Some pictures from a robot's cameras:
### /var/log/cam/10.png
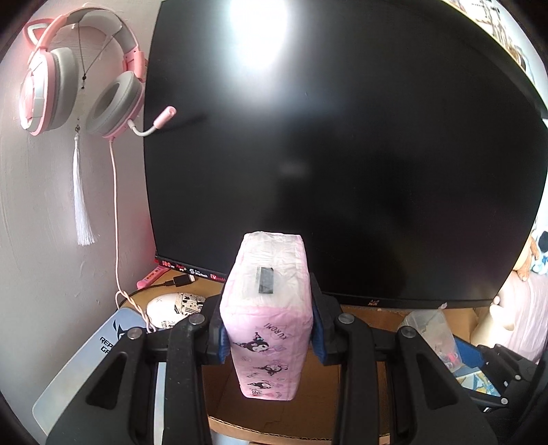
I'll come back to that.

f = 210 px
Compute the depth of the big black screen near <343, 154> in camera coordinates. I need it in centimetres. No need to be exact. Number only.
17

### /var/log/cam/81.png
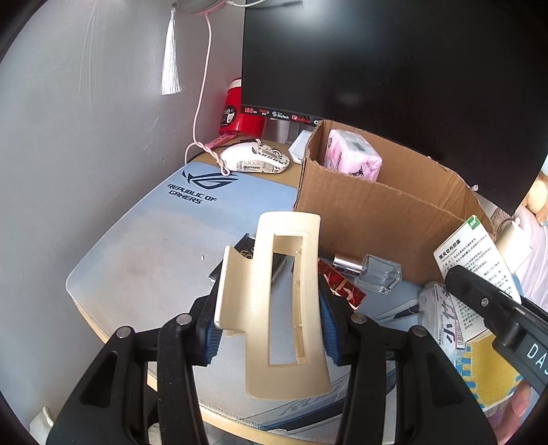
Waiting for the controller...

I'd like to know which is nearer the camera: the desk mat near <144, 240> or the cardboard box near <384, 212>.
cardboard box

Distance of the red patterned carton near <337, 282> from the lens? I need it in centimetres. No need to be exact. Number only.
18

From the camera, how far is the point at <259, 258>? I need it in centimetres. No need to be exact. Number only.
11

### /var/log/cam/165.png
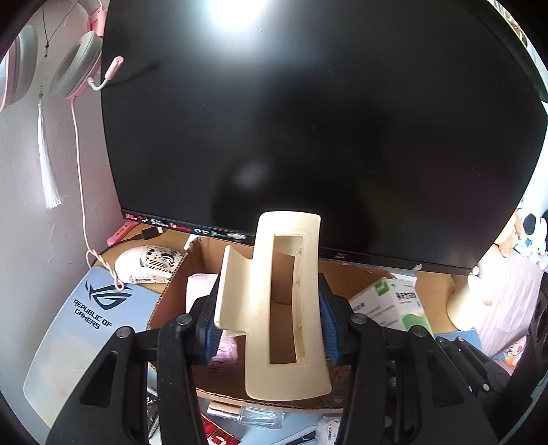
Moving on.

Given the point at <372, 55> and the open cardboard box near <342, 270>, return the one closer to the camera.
point at <372, 55>

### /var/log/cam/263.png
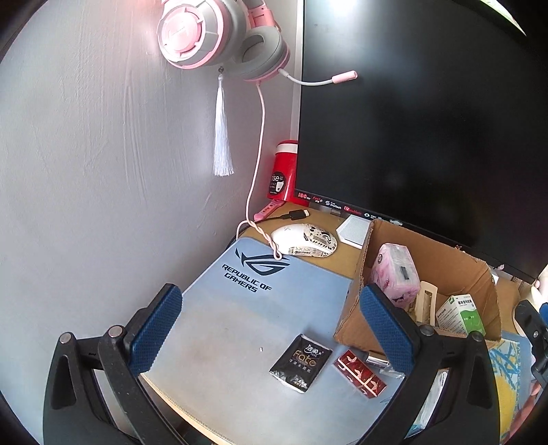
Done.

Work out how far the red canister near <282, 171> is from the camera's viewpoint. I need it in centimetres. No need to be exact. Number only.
46

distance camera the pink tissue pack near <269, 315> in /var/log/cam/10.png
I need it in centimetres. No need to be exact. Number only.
7

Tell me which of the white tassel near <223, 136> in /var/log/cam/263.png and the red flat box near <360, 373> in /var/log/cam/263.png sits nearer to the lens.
red flat box

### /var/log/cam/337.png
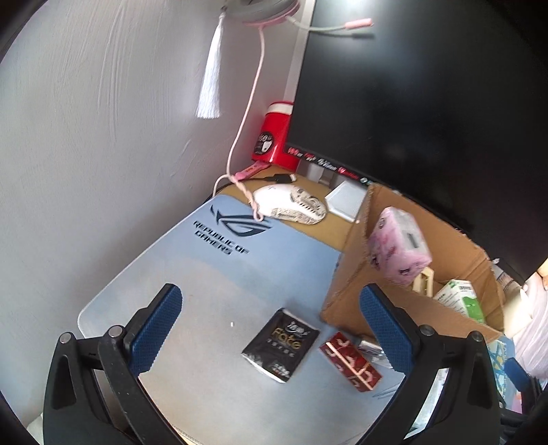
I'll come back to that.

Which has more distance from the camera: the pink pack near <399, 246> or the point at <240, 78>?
point at <240, 78>

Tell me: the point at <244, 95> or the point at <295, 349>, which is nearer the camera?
point at <295, 349>

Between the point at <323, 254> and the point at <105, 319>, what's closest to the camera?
point at <105, 319>

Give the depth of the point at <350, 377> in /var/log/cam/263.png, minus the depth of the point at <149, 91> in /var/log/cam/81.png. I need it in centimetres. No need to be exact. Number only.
-5

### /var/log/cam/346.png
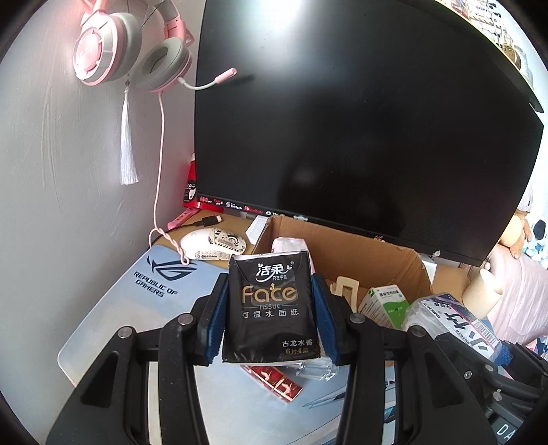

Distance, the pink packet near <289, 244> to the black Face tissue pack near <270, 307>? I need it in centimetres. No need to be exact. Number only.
14

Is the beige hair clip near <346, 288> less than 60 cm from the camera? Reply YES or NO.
YES

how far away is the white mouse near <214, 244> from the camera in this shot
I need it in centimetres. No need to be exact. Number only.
34

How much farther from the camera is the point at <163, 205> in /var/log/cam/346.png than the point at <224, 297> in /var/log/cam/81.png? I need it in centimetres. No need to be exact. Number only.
32

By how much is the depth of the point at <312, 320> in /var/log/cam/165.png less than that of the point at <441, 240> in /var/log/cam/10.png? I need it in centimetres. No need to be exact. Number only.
10

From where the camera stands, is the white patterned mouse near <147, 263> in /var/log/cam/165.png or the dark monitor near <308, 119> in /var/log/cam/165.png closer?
dark monitor

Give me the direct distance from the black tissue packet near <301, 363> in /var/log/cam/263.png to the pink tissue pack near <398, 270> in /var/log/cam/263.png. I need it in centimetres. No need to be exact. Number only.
15

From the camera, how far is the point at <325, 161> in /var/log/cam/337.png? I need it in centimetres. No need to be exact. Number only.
28

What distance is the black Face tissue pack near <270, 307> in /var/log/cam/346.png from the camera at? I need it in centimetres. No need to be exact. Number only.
10

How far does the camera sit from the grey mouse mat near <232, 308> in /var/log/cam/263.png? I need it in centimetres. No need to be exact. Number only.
28

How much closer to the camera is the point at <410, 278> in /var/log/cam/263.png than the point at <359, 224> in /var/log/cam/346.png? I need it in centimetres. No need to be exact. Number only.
12

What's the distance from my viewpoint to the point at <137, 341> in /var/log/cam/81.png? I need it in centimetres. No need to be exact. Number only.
6

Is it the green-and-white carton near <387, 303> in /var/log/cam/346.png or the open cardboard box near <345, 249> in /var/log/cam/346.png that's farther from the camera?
open cardboard box

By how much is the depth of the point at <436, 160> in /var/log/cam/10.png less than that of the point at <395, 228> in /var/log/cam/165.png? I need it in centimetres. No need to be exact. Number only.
7

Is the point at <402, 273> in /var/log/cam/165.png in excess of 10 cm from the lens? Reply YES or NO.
YES

